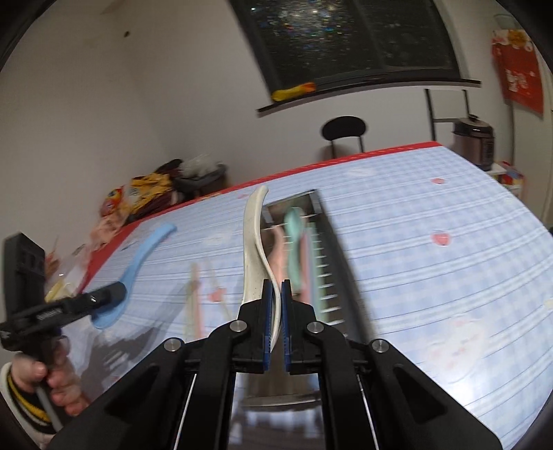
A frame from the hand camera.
From where this photo was taken, how far away is the metal tray seen at (x=340, y=263), in cm? roughly 19.6 cm
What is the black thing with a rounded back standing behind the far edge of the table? It is a chair.
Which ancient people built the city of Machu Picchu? Machu Picchu was built by the Inca in the 15th century.
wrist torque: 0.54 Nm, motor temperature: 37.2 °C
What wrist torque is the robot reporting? 0.54 Nm
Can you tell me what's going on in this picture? A gripper holds a pale utensil over a metal tray of pastel utensils on a checked tablecloth, while a hand at the left works a second black gripper holding a light blue utensil.
How much distance separates the camera from the tablecloth seen at (x=432, y=277), in cm? roughly 16.9 cm
With the cream spoon seen at (x=254, y=249) as zero, what's the depth of the spot seen at (x=195, y=298), in cm? roughly 12.7 cm
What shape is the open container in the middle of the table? A long rectangle
From where the camera is, is pixel (x=213, y=140) the more distant one compared to the mint spoon seen at (x=294, y=225)? Write 1 for yes and 0 for no. 1
